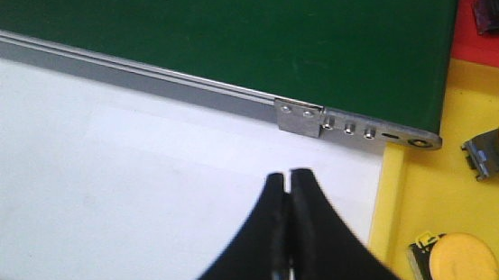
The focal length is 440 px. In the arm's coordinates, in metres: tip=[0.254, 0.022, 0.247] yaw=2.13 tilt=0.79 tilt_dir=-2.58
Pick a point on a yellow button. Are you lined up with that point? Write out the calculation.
Yellow button: pixel (462, 262)
Going straight down, the gripper lands at: (299, 261)
Error right in the picture ≈ 0.093 m
Error up in the picture ≈ -0.006 m
Picture right, in the arm's axes = (cos(yaw), sin(yaw)) = (cos(2.13), sin(2.13)) = (-0.531, 0.848)
Picture up, in the arm's axes = (-sin(yaw), cos(yaw)) = (-0.848, -0.531)
Move = error right * picture right + error up * picture up = 0.093 * (-0.531, 0.848) + (-0.006) * (-0.848, -0.531) = (-0.044, 0.082) m
Target = tip + move = (0.254, 0.022) + (-0.044, 0.082) = (0.210, 0.104) m
Length of the move = sqrt((-0.044)^2 + 0.082^2) = 0.093 m
Lined up (within 0.02 m)? 0.093 >= 0.02, so no
